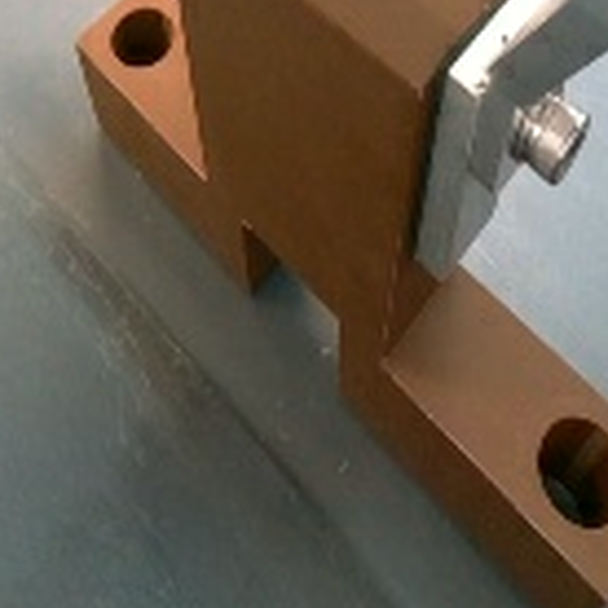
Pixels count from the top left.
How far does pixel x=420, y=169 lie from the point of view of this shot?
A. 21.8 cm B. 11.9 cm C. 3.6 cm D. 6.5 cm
B.
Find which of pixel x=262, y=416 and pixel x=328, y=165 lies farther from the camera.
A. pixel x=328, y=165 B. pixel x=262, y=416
B.
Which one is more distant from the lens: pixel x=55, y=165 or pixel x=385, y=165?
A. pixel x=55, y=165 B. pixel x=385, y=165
A.
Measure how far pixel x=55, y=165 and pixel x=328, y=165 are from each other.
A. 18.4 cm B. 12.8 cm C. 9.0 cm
B.
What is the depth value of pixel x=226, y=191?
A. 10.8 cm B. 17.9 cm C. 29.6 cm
B.
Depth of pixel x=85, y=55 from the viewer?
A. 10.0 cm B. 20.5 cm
B.
